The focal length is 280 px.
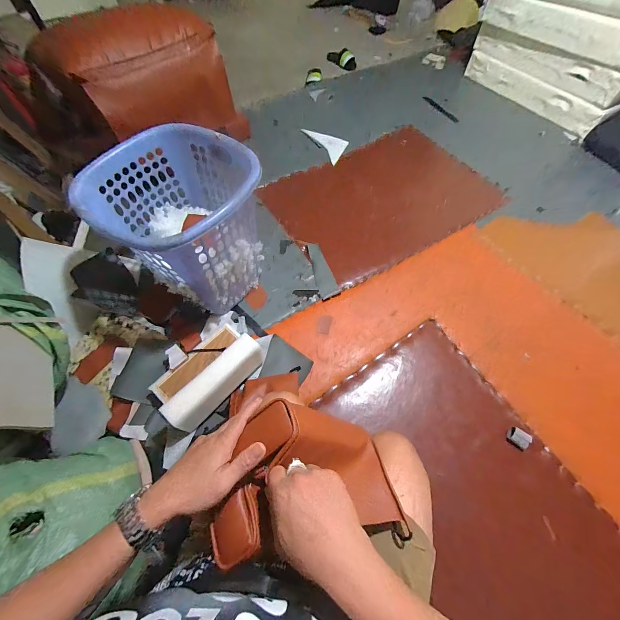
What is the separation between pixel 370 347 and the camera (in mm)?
920

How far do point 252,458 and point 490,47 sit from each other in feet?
7.160

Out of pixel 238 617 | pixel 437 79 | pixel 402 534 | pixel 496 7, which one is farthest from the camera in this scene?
pixel 437 79

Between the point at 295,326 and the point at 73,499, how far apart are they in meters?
0.658

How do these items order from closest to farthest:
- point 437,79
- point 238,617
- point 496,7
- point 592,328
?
point 238,617
point 592,328
point 496,7
point 437,79

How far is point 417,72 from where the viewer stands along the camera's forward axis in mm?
1782

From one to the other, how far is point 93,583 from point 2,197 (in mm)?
1254

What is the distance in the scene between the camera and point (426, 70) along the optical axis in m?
1.766

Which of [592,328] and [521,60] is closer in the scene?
[592,328]

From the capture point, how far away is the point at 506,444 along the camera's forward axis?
757 millimetres

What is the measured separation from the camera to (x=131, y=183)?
2.616 ft

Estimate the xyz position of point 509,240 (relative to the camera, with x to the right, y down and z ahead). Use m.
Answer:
(0.846, -0.296, 1.202)

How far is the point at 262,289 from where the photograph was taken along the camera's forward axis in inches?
40.37

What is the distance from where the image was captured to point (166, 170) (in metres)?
0.868

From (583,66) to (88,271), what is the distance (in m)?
2.179

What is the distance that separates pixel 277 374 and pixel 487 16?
2.003 m

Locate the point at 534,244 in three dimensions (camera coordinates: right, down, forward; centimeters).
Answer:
(93.0, -26.9, 117.2)

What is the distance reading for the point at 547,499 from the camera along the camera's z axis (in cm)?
69.9

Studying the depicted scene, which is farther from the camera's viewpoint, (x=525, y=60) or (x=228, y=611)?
(x=525, y=60)

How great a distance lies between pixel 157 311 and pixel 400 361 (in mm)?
919

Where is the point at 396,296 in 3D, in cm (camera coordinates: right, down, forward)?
(30.7, -4.7, 100.0)

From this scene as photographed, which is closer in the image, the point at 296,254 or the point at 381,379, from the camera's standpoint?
the point at 381,379

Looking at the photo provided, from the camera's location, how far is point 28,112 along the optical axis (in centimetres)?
132.3
